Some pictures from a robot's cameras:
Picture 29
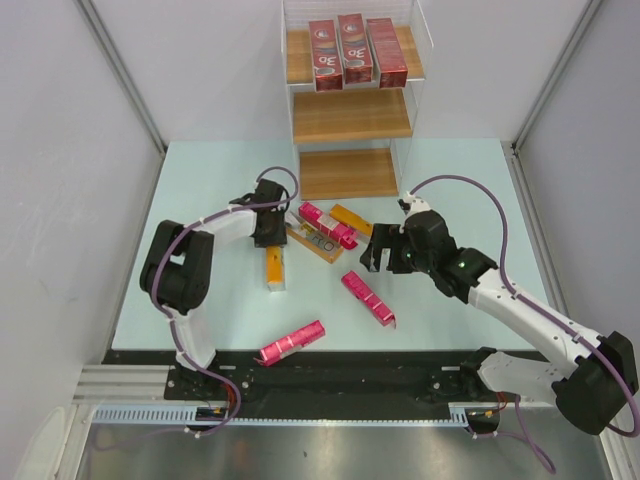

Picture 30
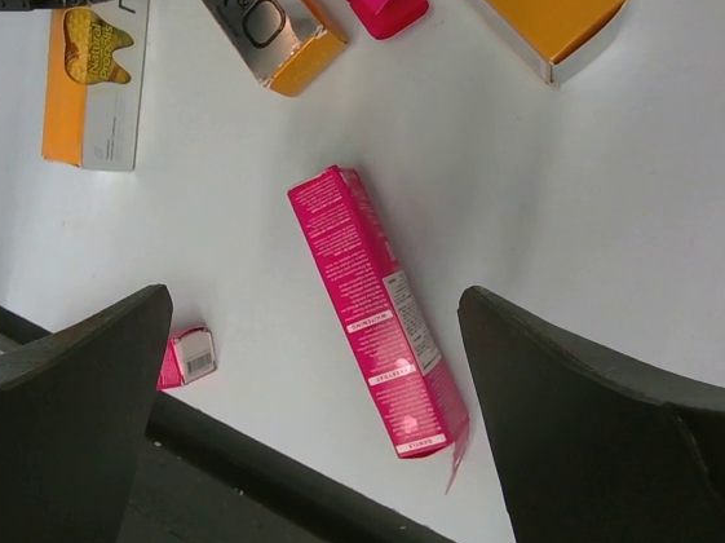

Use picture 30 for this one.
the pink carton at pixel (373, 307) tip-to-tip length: 19.2 centimeters
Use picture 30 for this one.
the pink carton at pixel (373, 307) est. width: 4.2 centimeters
